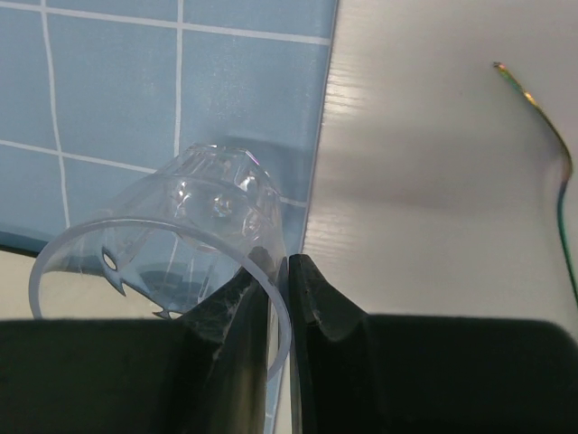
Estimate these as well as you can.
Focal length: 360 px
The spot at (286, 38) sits 17.6 centimeters from the camera.
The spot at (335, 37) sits 17.1 centimeters from the camera.
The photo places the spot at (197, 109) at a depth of 19.8 centimeters.
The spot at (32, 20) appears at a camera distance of 20.2 centimeters.
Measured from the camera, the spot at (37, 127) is 22.5 centimeters away.
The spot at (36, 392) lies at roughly 2.9 centimeters from the camera.
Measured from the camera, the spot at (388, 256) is 20.2 centimeters away.
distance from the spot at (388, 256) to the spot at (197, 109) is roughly 13.6 centimeters
